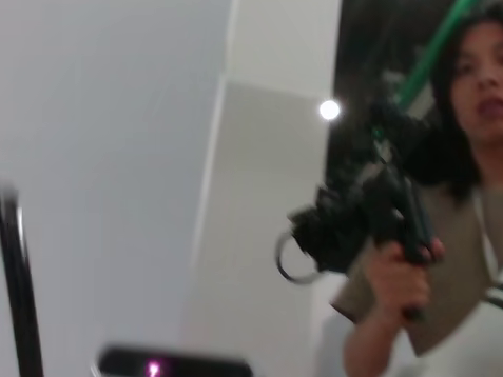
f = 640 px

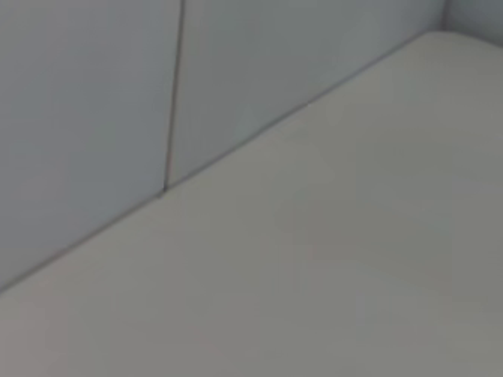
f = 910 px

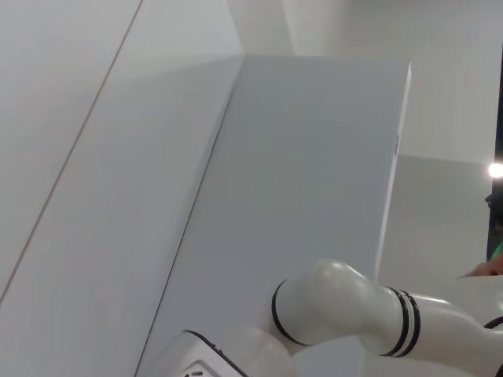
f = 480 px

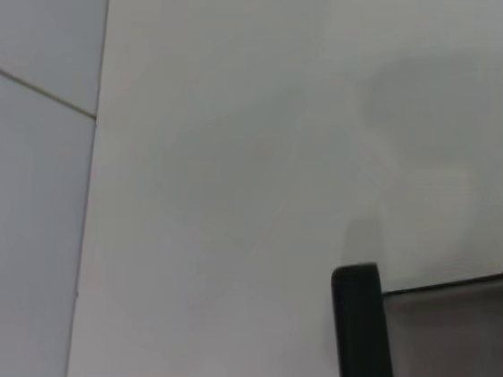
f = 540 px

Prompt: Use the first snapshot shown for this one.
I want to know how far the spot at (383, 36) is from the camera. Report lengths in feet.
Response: 12.2

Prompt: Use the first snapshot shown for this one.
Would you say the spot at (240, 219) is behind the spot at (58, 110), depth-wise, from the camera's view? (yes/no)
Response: Yes.

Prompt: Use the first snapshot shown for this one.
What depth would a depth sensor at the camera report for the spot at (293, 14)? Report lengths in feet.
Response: 6.6

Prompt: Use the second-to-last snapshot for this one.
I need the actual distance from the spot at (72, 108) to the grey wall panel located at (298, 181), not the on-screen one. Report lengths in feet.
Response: 1.6

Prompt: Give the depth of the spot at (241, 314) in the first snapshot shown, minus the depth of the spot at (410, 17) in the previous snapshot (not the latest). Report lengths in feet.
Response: -1.5

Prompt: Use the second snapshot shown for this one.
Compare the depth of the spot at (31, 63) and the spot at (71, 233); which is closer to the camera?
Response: spot at (31, 63)

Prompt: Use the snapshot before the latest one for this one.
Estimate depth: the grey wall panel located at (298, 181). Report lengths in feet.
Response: 3.1

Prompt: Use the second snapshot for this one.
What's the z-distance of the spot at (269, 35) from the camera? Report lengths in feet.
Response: 1.6

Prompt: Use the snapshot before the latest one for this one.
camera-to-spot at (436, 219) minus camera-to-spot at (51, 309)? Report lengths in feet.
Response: 3.9

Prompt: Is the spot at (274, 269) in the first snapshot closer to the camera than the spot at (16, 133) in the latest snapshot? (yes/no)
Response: No.

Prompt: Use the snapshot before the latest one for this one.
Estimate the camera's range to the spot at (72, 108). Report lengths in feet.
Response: 2.0

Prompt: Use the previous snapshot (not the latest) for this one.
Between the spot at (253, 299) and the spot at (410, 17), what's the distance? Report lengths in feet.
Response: 5.9

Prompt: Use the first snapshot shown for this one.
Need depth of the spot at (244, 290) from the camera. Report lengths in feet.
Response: 5.8

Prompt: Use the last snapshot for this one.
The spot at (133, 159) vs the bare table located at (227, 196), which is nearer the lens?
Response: bare table located at (227, 196)

